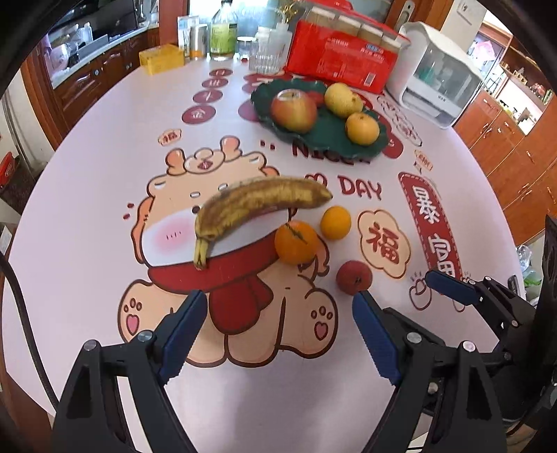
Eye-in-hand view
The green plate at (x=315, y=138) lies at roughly 28.9 centimetres from the camera.
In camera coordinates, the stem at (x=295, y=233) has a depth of 17.8 centimetres.
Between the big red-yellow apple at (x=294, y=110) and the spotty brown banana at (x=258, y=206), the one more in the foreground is the spotty brown banana.
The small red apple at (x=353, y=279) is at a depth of 17.8 centimetres.
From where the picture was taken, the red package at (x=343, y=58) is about 36.3 centimetres away.
